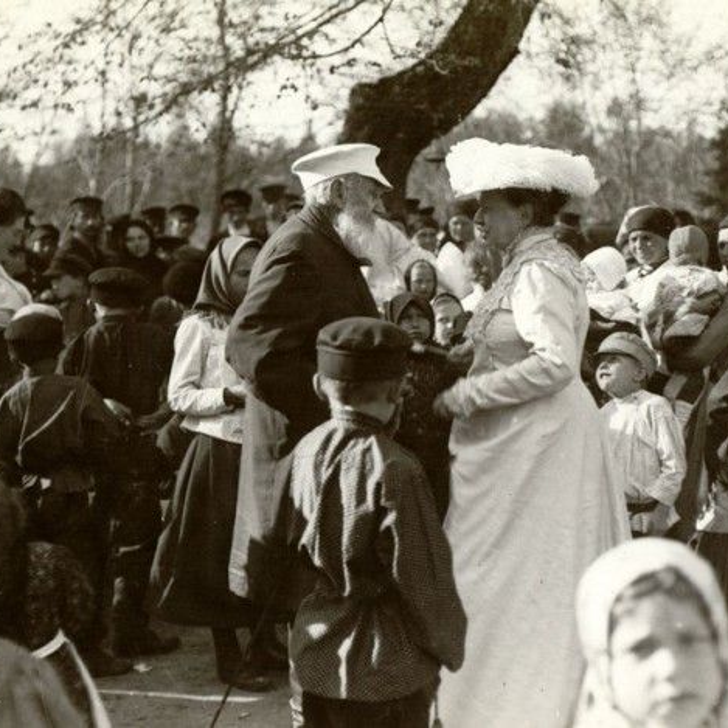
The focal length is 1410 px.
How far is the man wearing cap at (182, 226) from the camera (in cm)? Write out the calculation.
Opposite edges: (184, 203), (184, 244)
Physical size ≈ 36.3 cm
Apparent size = 244 − 203 = 41 px
Depth = focal length × physical size ÷ apparent size = 1410 × 36.3 ÷ 41 = 1248.4 cm
